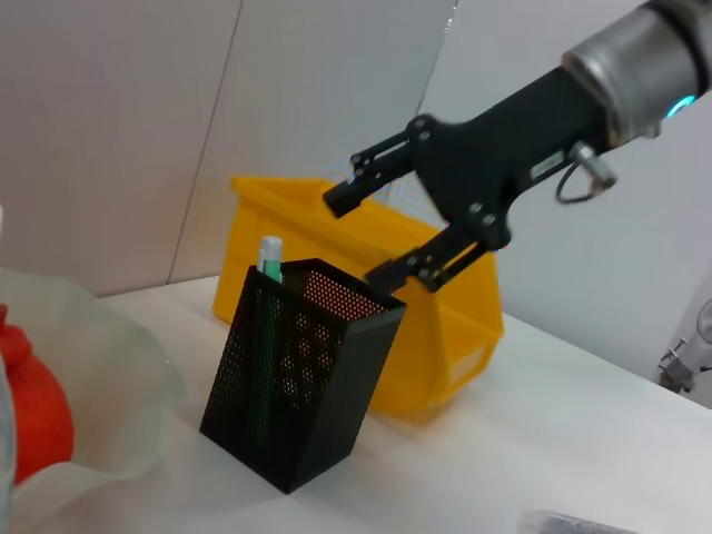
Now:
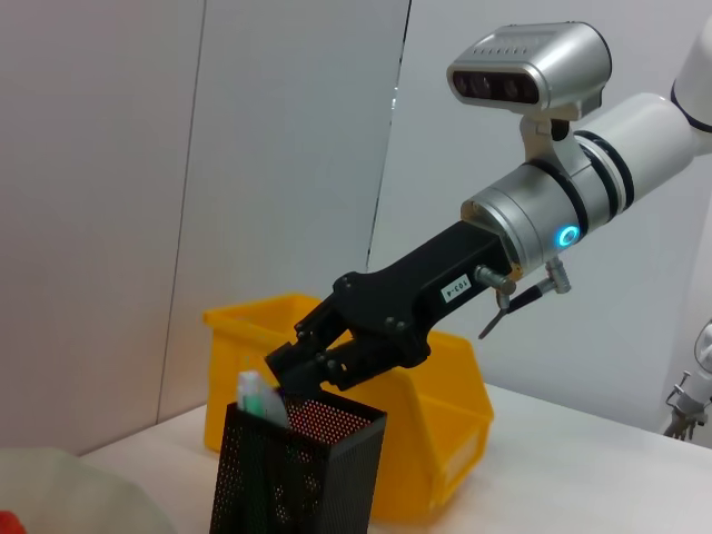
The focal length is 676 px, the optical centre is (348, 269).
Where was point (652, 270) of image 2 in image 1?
[687, 221]
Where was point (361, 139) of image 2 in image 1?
[415, 33]
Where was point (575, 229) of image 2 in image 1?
moved
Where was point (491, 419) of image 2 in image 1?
[500, 337]
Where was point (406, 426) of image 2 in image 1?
[420, 324]
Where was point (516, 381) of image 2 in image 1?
[524, 309]
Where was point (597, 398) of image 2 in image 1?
[602, 339]
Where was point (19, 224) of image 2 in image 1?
[58, 45]
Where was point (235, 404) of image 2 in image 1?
[255, 266]
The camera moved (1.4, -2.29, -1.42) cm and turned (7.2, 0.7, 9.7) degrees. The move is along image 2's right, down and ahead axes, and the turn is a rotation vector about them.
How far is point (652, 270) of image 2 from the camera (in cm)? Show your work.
Match in image 1: (687, 221)
Lens distortion: small
With the camera's turn undone = (687, 221) rotated by (-7.2, -0.7, -9.7) degrees = (669, 251)
Disparity in y = 251 − 270 = -19 px
Pixels from centre = 251 − 269 = -18 px
Depth = (focal length × move down − pixels from centre × move ahead) / disparity = (676 × (-2.29) − (-18) × (-1.42)) / (-19) = (-1548.04 − 25.56) / (-19) = -1573.6 / (-19) = 82.8 cm
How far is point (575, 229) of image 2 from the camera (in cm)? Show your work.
Match in image 1: it moved, so can't triangulate
Estimated depth ≈ 38.7 cm
